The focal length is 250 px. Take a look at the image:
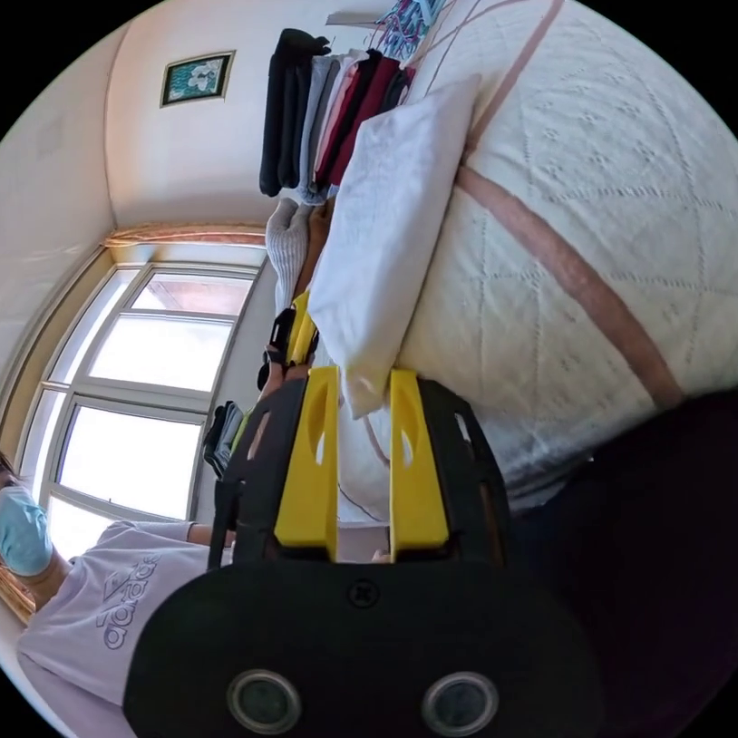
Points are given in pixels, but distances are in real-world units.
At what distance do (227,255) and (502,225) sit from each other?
2.280 metres

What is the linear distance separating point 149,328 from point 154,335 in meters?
0.096

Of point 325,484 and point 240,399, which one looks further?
point 240,399

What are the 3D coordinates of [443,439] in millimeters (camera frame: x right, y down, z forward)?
(25, 23, 81)

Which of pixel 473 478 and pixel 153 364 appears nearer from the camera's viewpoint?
pixel 473 478

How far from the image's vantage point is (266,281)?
5.108ft

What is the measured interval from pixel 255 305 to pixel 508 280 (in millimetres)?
1566

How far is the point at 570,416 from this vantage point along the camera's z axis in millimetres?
77

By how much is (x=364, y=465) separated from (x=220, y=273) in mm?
2216

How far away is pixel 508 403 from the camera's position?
9.6cm

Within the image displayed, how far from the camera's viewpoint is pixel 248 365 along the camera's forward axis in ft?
3.933

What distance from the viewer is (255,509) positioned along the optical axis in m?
0.060

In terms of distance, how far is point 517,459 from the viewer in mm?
103

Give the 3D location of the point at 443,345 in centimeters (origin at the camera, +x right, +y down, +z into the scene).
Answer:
(3.4, -1.1, 11.3)

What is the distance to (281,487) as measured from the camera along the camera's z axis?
6.6 centimetres

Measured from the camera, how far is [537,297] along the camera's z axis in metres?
0.074

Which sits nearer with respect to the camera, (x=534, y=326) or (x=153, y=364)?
(x=534, y=326)
